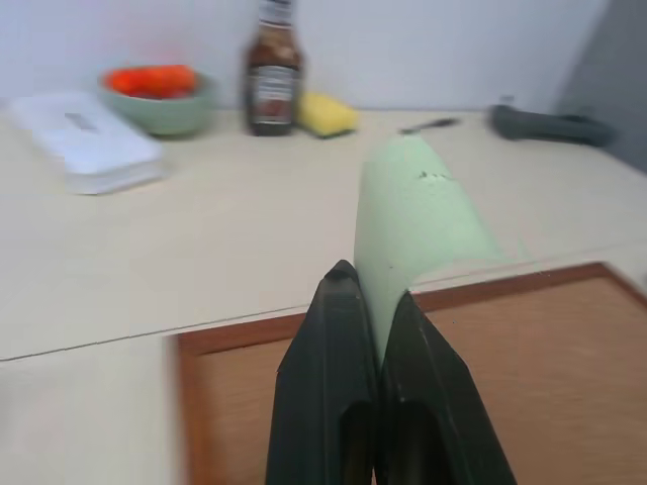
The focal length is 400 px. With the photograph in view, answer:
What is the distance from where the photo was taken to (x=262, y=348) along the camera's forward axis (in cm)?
25.2

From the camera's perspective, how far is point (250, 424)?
0.694 ft

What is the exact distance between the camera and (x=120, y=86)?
0.45 metres

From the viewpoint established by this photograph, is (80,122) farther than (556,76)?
No

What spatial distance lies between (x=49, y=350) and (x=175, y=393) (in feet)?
0.29

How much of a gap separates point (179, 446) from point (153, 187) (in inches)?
10.85

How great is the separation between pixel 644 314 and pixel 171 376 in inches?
15.27

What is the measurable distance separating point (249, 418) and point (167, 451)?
0.141 feet

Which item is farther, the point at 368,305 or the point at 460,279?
the point at 460,279

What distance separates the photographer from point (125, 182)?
0.38 m

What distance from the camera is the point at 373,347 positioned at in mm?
72

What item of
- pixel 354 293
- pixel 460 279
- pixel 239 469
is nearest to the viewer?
pixel 354 293

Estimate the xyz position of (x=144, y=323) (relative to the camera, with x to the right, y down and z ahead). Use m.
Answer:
(-0.121, 0.052, 0.264)

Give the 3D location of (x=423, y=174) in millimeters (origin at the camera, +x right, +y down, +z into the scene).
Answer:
(23, -17, 91)

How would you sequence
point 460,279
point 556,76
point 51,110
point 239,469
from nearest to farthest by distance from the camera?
point 239,469 → point 460,279 → point 51,110 → point 556,76

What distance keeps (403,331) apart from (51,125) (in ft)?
1.54

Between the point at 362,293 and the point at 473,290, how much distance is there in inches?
10.96

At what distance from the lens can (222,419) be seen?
0.692 ft

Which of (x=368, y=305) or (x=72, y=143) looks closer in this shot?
(x=368, y=305)

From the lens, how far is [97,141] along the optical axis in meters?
0.40

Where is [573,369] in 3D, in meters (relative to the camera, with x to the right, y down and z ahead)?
(0.177, 0.087, 0.279)

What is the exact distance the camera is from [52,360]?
0.23 meters

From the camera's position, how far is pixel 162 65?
51.3 cm
